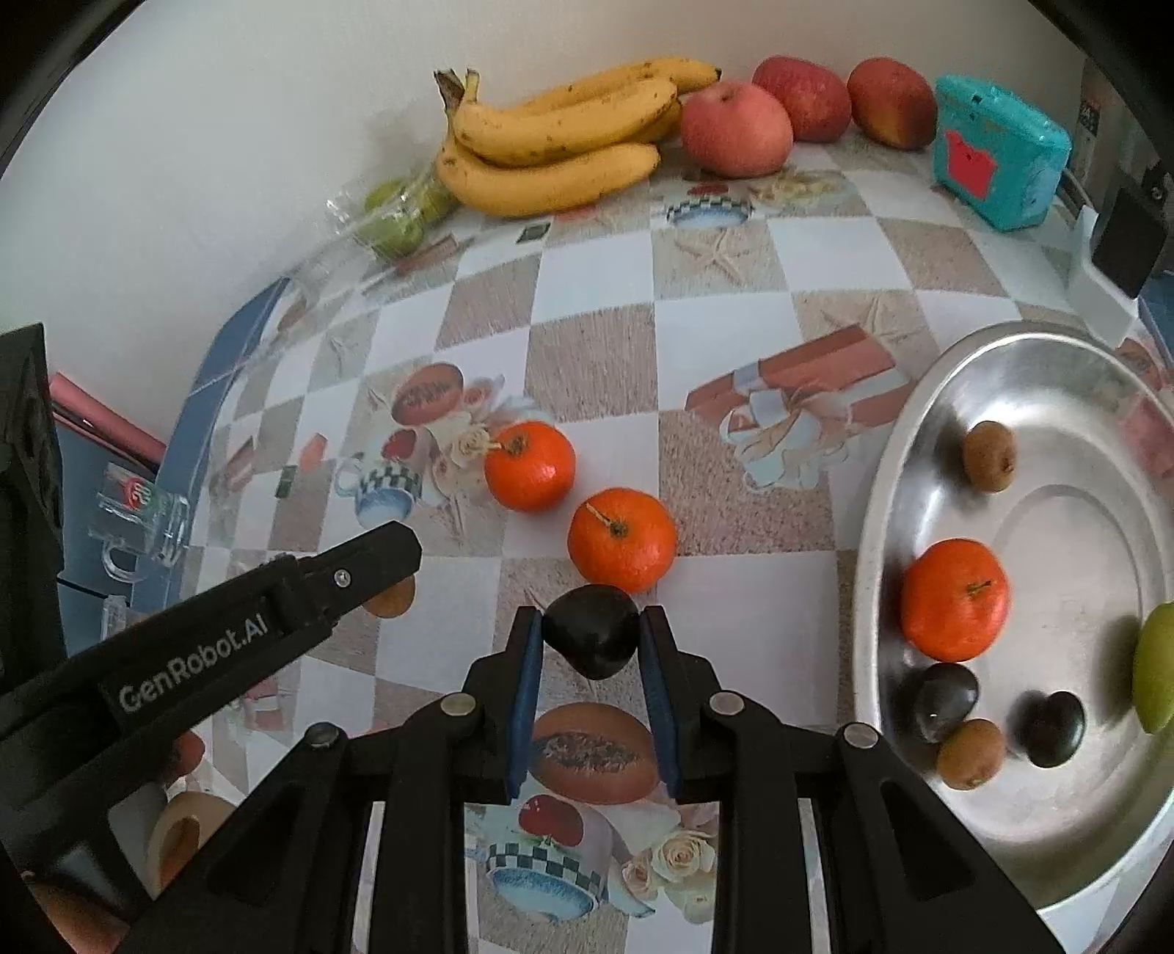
camera to the metal plate distance pls
Answer: Maybe 4.3 inches.
Does the dark plum stretch wider than 2 inches?
Answer: no
Of the dark plum and the checkered tablecloth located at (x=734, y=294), which is a longer way from the camera?
Answer: It would be the checkered tablecloth.
